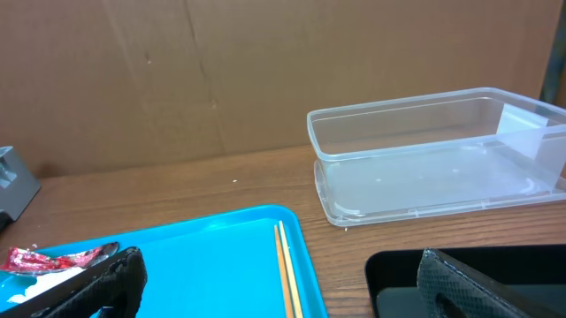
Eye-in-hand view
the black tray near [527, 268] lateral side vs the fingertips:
right
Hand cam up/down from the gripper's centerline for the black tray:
down
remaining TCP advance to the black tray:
12.2 cm
